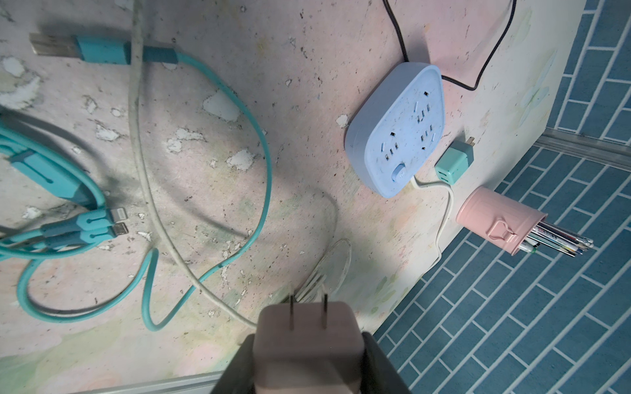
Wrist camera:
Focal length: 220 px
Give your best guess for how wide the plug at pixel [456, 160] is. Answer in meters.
0.038 meters wide.
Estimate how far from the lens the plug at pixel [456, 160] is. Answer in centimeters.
That's 30.6 centimeters.
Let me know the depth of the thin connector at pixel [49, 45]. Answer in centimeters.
It's roughly 9.1 centimeters from the lens.
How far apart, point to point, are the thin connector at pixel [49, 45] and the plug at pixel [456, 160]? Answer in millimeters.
~379 millimeters
